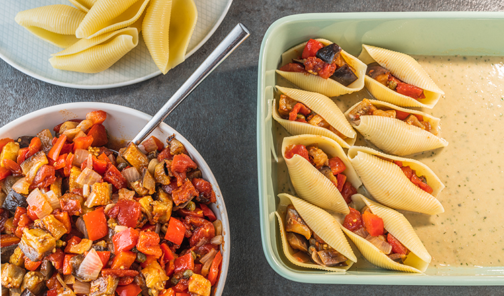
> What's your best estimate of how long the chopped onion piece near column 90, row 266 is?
0.019m.
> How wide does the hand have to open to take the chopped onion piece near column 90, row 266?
0.013m.
